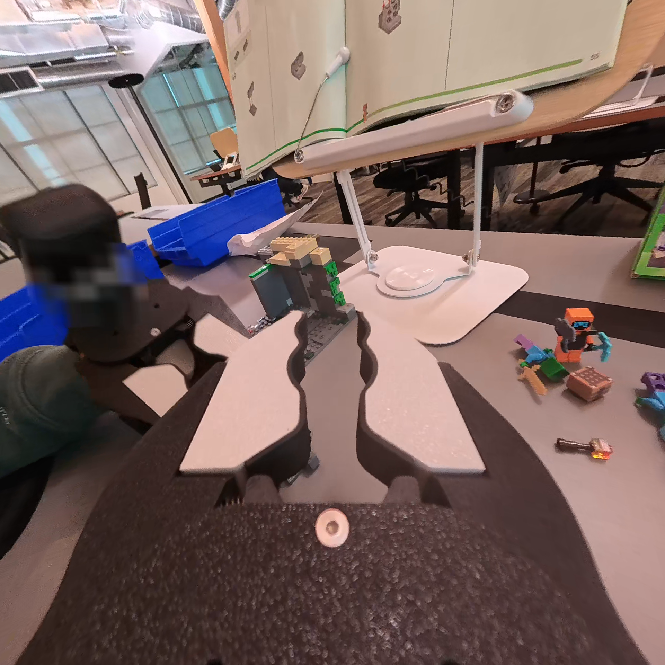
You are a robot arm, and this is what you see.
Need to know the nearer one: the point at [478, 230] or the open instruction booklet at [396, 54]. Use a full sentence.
Checking the point at [478, 230] against the open instruction booklet at [396, 54], the one with less depth is the open instruction booklet at [396, 54].

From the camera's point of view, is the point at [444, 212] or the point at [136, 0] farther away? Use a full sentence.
Between the point at [136, 0] and the point at [444, 212], the greater distance from the camera belongs to the point at [136, 0].

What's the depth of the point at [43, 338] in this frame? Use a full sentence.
From where the picture was taken, the point at [43, 338] is about 0.49m away.

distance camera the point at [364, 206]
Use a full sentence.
The distance from the camera to the point at [364, 206] is 3.34m.

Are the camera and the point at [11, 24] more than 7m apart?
No

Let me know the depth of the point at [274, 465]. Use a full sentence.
From the viewpoint of this photo, the point at [274, 465] is 0.07m away.

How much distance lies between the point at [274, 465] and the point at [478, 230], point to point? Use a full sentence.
The point at [478, 230] lies at a distance from the point at [274, 465] of about 0.33m.

